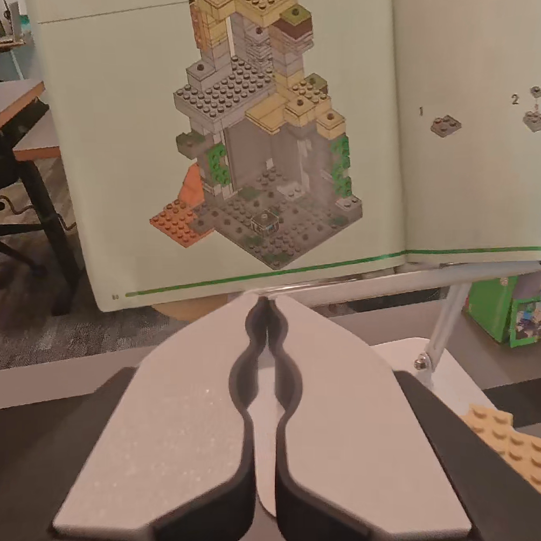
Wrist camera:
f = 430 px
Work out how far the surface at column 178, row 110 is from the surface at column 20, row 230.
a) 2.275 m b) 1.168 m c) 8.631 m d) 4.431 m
a)
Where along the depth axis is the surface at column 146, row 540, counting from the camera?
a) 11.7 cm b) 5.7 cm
b)
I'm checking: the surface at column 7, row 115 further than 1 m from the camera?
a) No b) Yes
b)
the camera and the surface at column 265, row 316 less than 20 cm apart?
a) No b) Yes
b)
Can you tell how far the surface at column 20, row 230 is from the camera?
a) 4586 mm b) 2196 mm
b)
